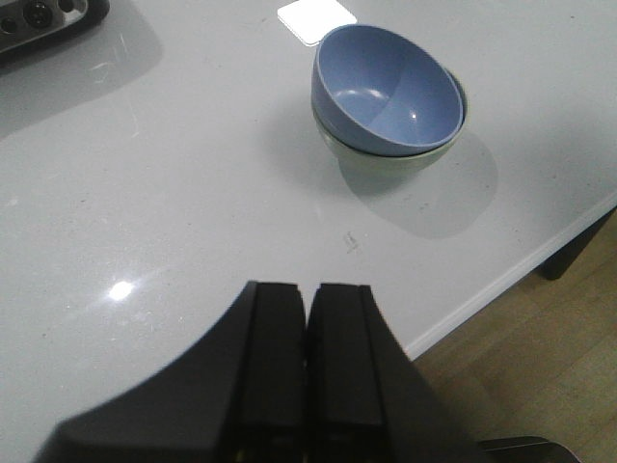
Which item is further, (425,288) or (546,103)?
(546,103)

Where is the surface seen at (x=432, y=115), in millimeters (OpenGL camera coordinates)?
(112, 86, -432)

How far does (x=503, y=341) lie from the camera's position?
1077mm

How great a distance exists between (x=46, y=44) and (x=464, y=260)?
1.570ft

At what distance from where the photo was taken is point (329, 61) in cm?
41.0

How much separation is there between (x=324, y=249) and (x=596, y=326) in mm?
982

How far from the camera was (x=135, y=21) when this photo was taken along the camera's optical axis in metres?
0.559

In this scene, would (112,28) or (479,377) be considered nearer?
(112,28)

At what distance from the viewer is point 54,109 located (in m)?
0.482

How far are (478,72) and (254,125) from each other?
0.806ft

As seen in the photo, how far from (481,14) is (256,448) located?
23.30 inches

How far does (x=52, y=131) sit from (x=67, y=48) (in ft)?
0.416

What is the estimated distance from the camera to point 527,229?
15.71 inches

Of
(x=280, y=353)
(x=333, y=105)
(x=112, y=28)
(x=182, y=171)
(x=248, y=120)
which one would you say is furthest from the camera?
(x=112, y=28)

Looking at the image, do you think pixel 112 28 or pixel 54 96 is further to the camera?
pixel 112 28

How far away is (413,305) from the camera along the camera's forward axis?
1.192ft

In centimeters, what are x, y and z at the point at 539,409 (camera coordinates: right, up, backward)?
(48.2, -41.8, -99.9)

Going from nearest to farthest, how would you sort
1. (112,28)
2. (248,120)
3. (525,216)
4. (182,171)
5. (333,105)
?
(333,105) → (525,216) → (182,171) → (248,120) → (112,28)

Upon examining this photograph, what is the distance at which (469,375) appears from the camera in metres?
1.038

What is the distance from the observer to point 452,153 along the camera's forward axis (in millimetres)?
445

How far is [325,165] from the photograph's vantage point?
438mm

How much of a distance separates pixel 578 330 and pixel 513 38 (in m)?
0.821

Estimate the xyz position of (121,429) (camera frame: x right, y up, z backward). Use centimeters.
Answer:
(-2.5, -2.9, -6.4)
